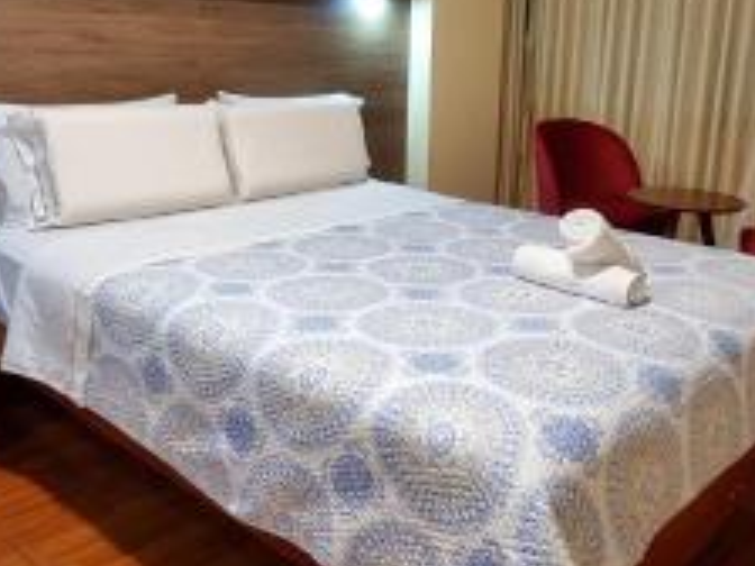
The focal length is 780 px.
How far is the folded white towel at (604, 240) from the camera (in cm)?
193.8
